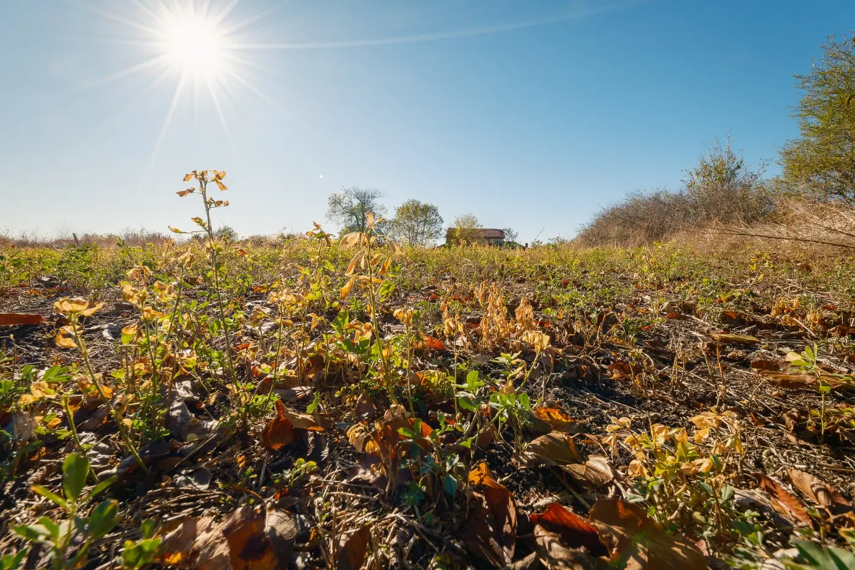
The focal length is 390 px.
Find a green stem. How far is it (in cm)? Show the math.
Pixel: (104, 395)
Edge pixels: (72, 315), (147, 472)
Span in the image = √((147 - 72)² + (472 - 315)²) = 174 px
Physical span ≈ 18.2 cm
Distance from the camera = focal length · physical span / span in the image = 390 · 18.2 / 174 = 40.8 cm
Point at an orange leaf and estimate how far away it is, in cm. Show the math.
Pixel: (491, 520)
Edge pixels: (485, 463), (497, 567)
Span in the image = √((497 - 485)² + (567 - 463)²) = 105 px
Physical span ≈ 10.2 cm
Distance from the camera = focal length · physical span / span in the image = 390 · 10.2 / 105 = 37.9 cm
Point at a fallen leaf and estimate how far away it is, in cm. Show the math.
Pixel: (219, 542)
Edge pixels: (160, 544), (270, 542)
Span in the image = √((270 - 160)² + (544 - 542)²) = 110 px
Physical span ≈ 9.7 cm
Distance from the camera = focal length · physical span / span in the image = 390 · 9.7 / 110 = 34.4 cm
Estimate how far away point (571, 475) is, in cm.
44.4
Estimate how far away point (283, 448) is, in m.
0.501
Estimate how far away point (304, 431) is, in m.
0.523
